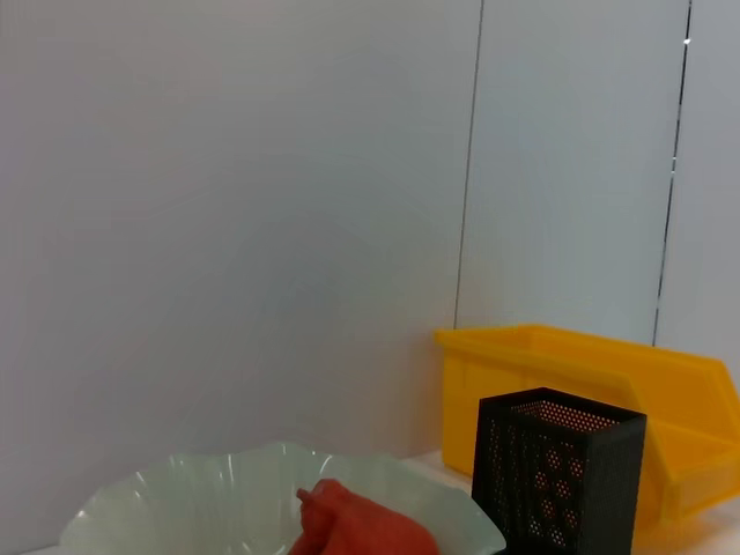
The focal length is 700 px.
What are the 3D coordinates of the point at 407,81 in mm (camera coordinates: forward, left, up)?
(589, -38, 166)

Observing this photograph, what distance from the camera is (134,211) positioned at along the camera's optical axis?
44.8cm

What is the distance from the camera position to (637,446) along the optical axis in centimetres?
41.3

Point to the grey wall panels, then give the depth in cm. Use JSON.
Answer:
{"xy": [231, 207], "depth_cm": 49.3}

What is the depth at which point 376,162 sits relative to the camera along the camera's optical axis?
57.7cm

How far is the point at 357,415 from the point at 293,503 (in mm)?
154

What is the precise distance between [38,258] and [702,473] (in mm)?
447

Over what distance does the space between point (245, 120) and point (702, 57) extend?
66.1cm

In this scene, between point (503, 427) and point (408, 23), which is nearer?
point (503, 427)

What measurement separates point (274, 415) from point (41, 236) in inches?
8.53

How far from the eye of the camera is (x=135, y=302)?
455 millimetres

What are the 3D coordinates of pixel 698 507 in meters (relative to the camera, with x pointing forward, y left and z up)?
(0.484, -0.229, -0.154)

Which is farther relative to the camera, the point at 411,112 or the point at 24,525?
the point at 411,112

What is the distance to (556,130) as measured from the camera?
2.426ft

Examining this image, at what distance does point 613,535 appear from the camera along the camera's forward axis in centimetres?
40.4

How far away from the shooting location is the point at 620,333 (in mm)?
884

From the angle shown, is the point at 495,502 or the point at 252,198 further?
the point at 252,198

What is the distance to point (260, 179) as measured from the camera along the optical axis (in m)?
0.506
